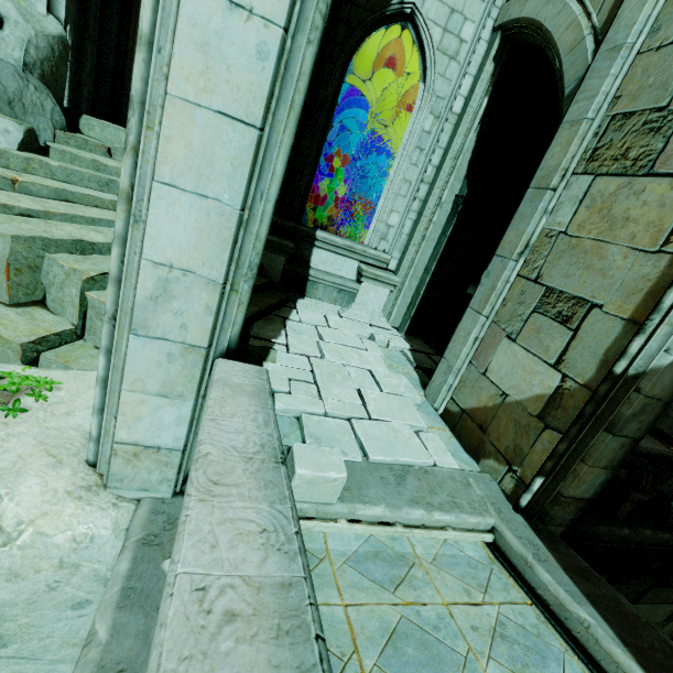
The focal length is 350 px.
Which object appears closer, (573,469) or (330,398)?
(573,469)

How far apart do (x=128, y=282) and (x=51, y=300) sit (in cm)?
329

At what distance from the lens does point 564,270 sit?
418cm

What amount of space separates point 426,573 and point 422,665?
863 mm

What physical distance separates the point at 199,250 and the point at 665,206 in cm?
417

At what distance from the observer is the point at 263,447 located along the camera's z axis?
1.54 meters

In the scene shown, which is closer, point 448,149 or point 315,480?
point 315,480

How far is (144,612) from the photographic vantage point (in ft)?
6.12

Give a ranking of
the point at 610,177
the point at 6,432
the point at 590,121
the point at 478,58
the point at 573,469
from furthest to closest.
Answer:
the point at 478,58, the point at 590,121, the point at 610,177, the point at 573,469, the point at 6,432

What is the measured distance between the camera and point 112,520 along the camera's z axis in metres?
2.40

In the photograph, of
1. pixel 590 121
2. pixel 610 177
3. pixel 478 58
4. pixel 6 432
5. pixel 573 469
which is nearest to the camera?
pixel 6 432

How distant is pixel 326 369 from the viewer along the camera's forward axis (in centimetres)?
547

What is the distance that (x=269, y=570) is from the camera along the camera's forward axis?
3.12 feet

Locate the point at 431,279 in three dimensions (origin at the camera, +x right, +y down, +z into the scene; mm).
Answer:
(2184, -1316, 8127)

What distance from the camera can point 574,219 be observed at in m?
4.22

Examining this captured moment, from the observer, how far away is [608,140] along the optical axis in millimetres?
4037

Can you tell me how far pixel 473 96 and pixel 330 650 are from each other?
8.91m

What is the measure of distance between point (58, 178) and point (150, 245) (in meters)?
5.23

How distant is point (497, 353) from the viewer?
487 centimetres

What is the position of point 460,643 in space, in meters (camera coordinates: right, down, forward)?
(0.92, 2.27, 2.60)

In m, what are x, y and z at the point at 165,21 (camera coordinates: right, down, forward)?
(-0.81, -1.49, 1.67)

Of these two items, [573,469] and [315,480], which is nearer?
[315,480]

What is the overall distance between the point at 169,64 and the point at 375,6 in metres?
7.06
